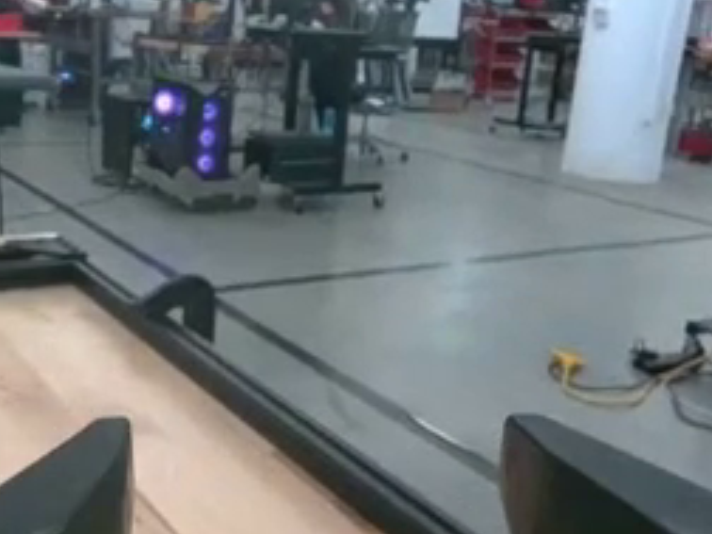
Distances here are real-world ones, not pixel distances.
How far do you reckon the spot at pixel (606,303) is from the spot at pixel (459,128)?
2.9 m

Between the spot at pixel (9,405) and the spot at pixel (606,303), which is further from where the shot was taken?
The spot at pixel (606,303)

Does the spot at pixel (298,439) lie beyond 0.4 m of the camera?
Yes

Which is nearer in depth, the spot at pixel (459,128) or the spot at pixel (603,111)?
The spot at pixel (603,111)

So how far away from us is the spot at pixel (388,108) in this picture?
6.3 m

distance camera the spot at pixel (459,202)
5.5 m

Say how far the spot at pixel (459,202) is from the spot at pixel (388,108).
1.1 m

